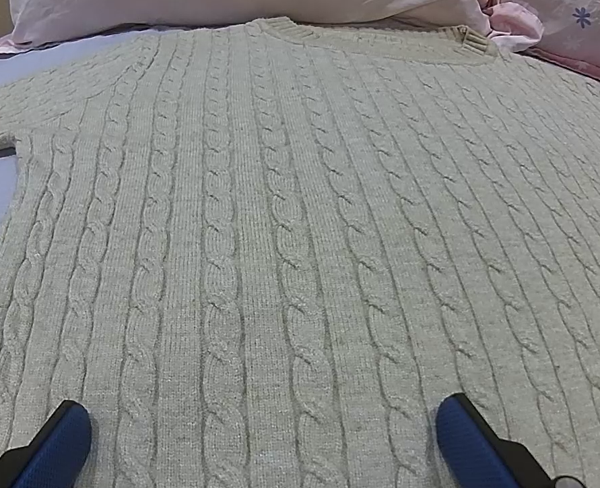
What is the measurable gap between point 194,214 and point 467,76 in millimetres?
235

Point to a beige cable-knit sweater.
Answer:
(299, 252)

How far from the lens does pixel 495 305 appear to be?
0.13m

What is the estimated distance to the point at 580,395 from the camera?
4.31 inches

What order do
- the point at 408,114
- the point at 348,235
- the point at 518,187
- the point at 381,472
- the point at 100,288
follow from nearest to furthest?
the point at 381,472
the point at 100,288
the point at 348,235
the point at 518,187
the point at 408,114

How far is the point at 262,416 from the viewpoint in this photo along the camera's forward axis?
10.4cm

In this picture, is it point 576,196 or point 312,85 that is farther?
point 312,85

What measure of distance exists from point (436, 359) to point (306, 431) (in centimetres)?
4.6

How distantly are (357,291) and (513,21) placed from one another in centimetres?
38.2

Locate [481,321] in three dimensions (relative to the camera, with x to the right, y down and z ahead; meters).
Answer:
(0.061, 0.025, 0.128)

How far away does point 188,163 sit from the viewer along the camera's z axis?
0.575ft

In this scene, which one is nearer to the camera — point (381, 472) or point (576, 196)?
point (381, 472)

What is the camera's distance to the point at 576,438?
3.93 inches

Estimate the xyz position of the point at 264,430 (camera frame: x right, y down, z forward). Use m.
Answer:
(-0.009, 0.049, 0.102)

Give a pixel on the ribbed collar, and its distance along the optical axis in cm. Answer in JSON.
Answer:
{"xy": [286, 27], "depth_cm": 31.4}

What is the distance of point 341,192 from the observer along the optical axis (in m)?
0.17

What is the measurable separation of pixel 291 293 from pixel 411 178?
0.08 metres

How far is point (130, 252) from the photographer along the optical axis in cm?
13.9

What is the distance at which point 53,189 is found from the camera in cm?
15.8
